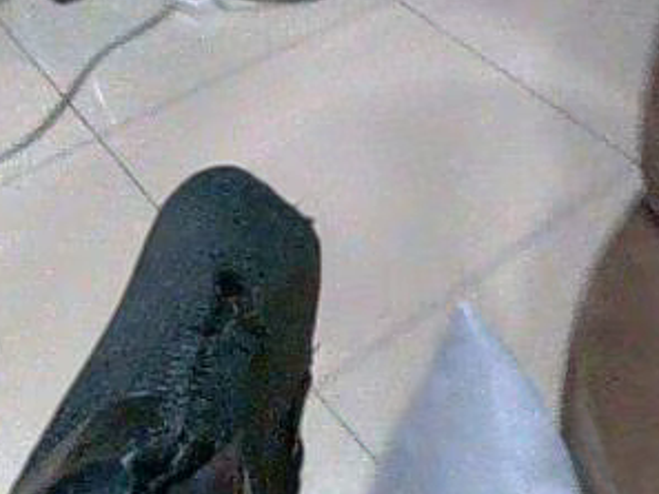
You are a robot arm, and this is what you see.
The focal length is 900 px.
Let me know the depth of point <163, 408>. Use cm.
6.5cm.
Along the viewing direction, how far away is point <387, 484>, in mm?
645mm.
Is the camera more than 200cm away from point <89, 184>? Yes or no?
No.
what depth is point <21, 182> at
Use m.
1.315m.
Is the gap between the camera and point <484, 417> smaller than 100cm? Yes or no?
Yes.
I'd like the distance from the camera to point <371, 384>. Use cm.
104.1cm.
